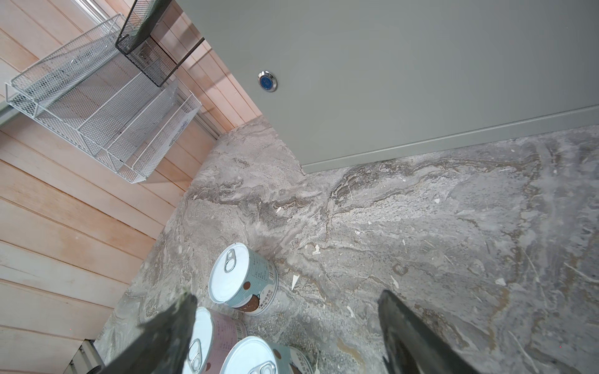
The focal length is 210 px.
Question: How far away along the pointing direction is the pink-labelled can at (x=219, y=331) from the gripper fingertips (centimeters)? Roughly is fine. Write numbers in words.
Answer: nine centimetres

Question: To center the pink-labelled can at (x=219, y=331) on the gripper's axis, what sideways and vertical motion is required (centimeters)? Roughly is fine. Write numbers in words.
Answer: seven centimetres to the left, seventeen centimetres down

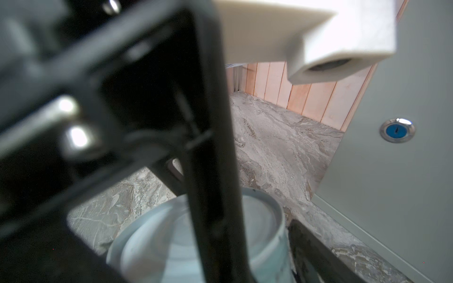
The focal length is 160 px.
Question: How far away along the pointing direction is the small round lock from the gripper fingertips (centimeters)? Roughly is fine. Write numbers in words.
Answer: ten centimetres

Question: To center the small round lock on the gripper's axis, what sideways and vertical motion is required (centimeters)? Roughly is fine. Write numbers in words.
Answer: twenty-one centimetres to the right, one centimetre up

